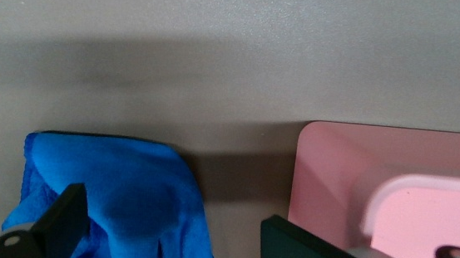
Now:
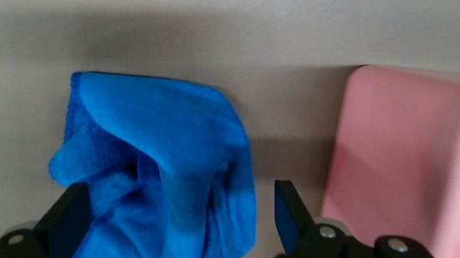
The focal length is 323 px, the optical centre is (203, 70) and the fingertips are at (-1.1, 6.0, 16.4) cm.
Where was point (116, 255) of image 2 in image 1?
out of view
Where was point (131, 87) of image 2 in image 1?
[83, 149]
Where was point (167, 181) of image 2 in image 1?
[113, 245]
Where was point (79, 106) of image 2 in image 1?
[33, 168]
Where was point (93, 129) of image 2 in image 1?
[47, 189]
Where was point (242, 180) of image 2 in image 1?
[196, 239]
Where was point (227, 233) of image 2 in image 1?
out of view
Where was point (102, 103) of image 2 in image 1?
[53, 166]
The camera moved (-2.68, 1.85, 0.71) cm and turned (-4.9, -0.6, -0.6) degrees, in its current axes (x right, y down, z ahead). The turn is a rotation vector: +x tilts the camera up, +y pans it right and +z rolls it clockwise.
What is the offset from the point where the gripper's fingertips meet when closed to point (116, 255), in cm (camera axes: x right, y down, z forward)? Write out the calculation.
Match in image 1: out of view, so can't triangulate
Estimated depth ≈ 18.6 cm
Right of the camera ≈ -5.1 cm
Down from the camera ≈ 10.8 cm
Offset = (right, down, depth) − fingertips = (-5.1, 10.8, 18.6) − (-1.1, 6.0, 16.4) = (-4.0, 4.8, 2.2) cm
Is that point where the fingertips would close? no
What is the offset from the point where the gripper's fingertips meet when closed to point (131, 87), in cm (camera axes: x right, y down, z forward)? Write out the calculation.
Match in image 1: (83, 149)
Lens distortion: small
With the camera's turn undone = (83, 149) rotated by (4.9, 0.6, 0.6) degrees = (88, 119)
Shift in x = 88 − 131 = -43 px
Pixels from centre = 88 − 203 = -115 px
Depth = (focal length × move right − pixels from centre × move ahead) / shift = (323 × (-2.68) − (-115) × 0.71) / (-43) = (-865.64 − (-81.65)) / (-43) = -783.99 / (-43) = 18.2 cm
Right of the camera = (x − centre x) × depth / focal length = (131 − 203) × 18.2 / 323 = -4.1 cm
Down from the camera = (y − centre y) × depth / focal length = (87 − 70) × 18.2 / 323 = 1.0 cm
Offset = (right, down, depth) − fingertips = (-4.1, 1.0, 18.2) − (-1.1, 6.0, 16.4) = (-3.0, -5.0, 1.8) cm
Is that point where the fingertips would close? no
